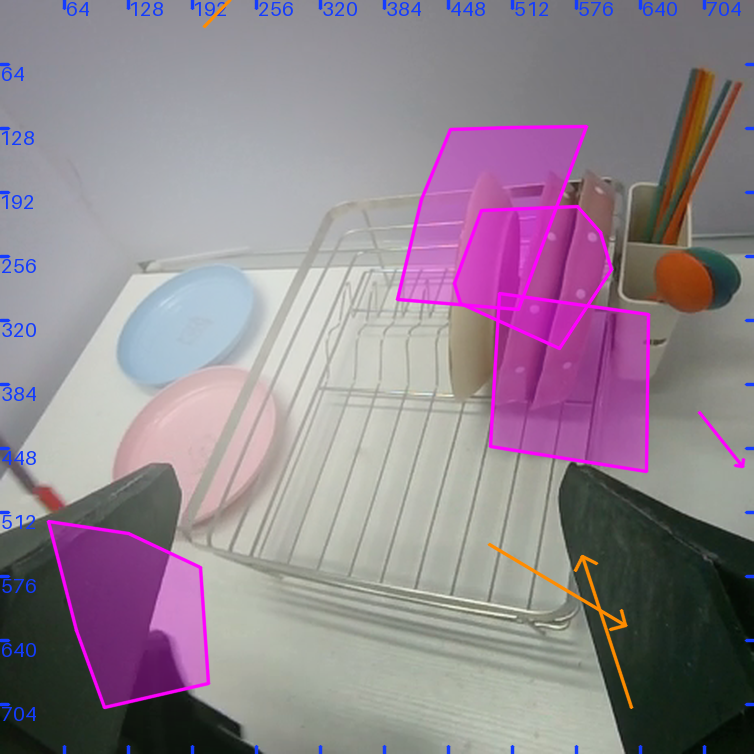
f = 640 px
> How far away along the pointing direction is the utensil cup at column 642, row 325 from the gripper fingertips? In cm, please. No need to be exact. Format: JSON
{"value_cm": 25}
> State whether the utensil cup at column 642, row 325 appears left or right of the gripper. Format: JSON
{"value": "right"}
